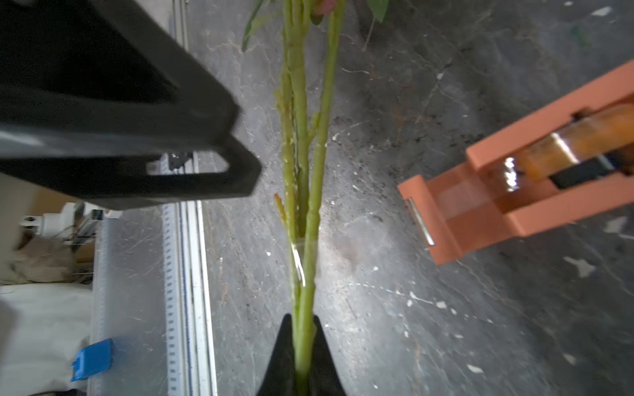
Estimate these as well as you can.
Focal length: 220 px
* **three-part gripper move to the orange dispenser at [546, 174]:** right: 0.10 metres, up: 0.05 metres and forward: 0.03 metres
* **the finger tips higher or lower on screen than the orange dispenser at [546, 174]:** lower
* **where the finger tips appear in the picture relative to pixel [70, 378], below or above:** above
